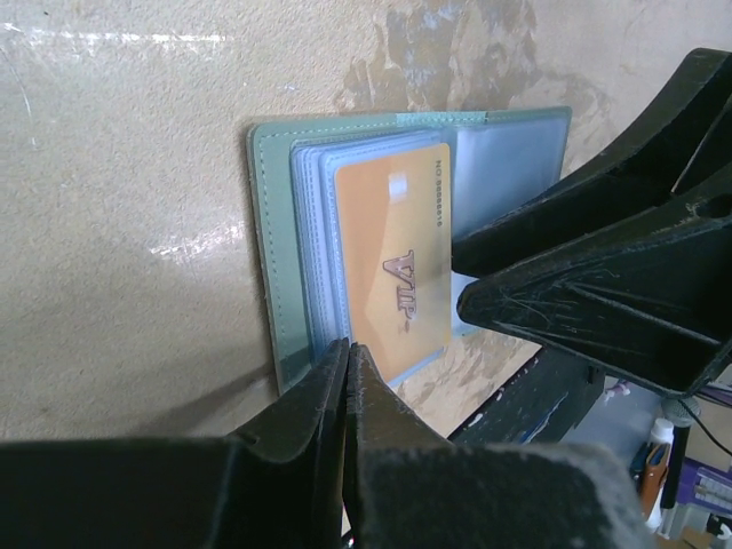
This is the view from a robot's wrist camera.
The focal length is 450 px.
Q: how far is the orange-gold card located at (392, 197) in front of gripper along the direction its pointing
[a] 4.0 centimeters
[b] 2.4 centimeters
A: [a]
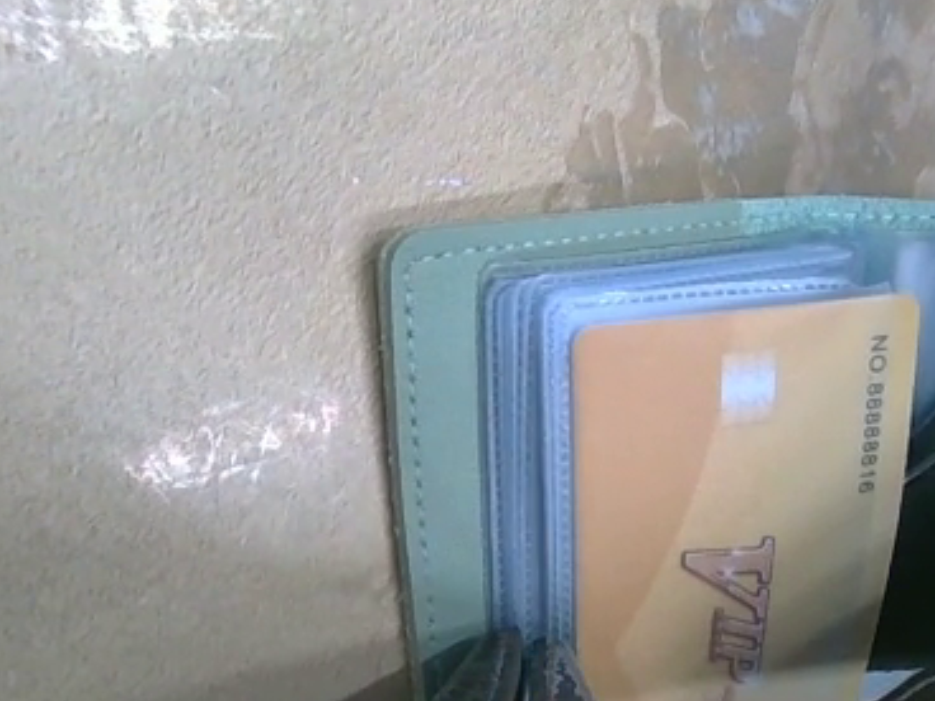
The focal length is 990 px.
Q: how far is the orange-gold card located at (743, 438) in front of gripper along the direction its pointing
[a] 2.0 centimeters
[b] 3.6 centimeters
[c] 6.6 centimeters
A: [a]
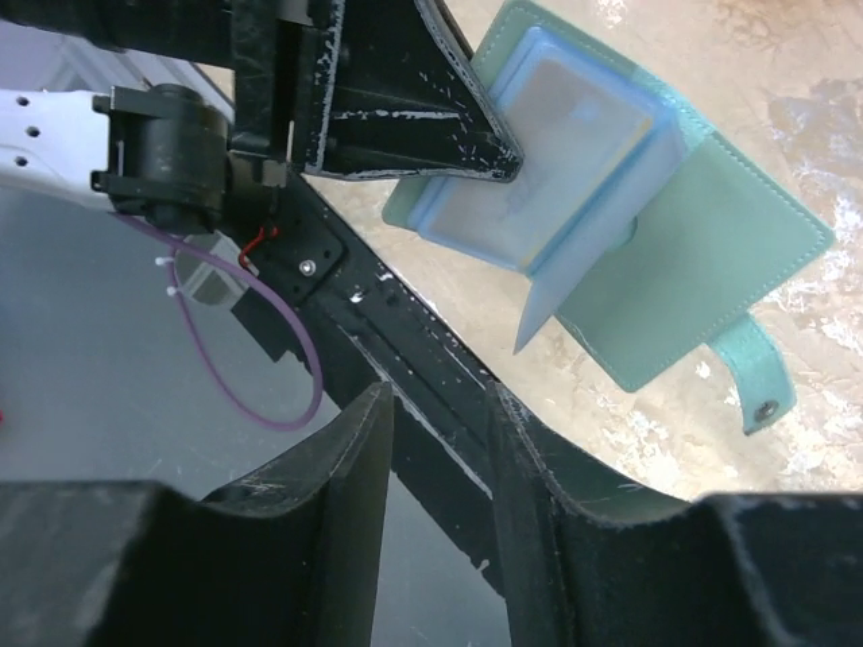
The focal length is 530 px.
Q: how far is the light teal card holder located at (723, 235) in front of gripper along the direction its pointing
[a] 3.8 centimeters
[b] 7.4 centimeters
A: [b]
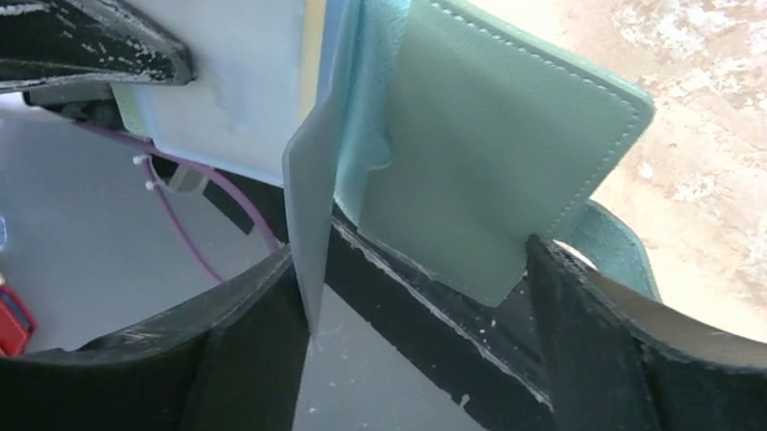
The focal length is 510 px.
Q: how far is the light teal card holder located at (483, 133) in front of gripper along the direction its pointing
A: 1.0 centimeters
